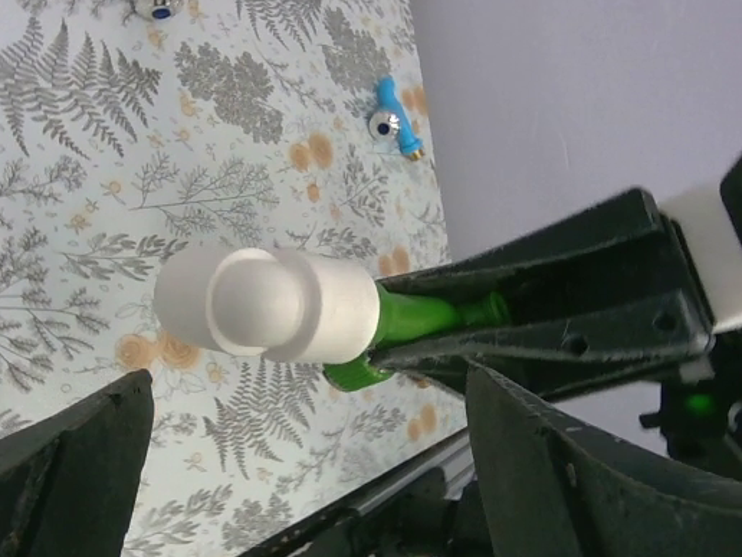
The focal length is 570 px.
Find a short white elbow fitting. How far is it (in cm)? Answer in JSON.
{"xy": [284, 304], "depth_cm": 16.2}
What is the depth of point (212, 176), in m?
0.490
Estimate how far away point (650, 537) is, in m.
0.068
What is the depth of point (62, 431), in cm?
10.1
